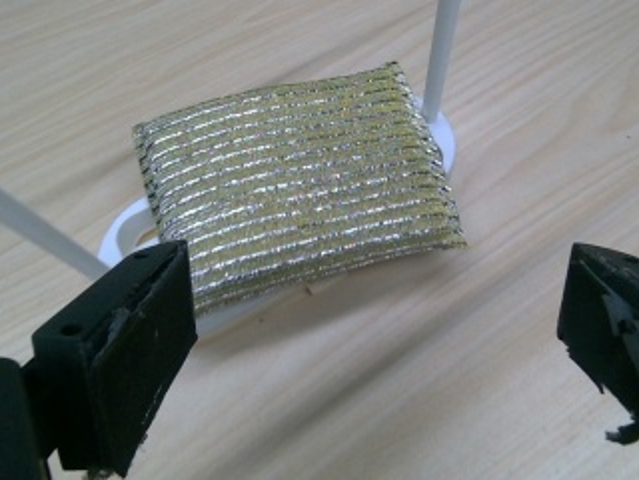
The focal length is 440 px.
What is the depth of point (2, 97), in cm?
26.1
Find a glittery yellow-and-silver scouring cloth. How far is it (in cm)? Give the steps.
Location: (294, 179)
Opposite edges: (156, 219), (436, 146)
Size in the image = sqrt((436 - 156)**2 + (219 - 146)**2) = 289 px
Physical size ~ 12.2 cm
Distance from the camera = focal length * physical size / size in the image = 440 * 12.2 / 289 = 18.6 cm
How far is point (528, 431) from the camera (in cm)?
16.9
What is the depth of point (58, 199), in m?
0.228
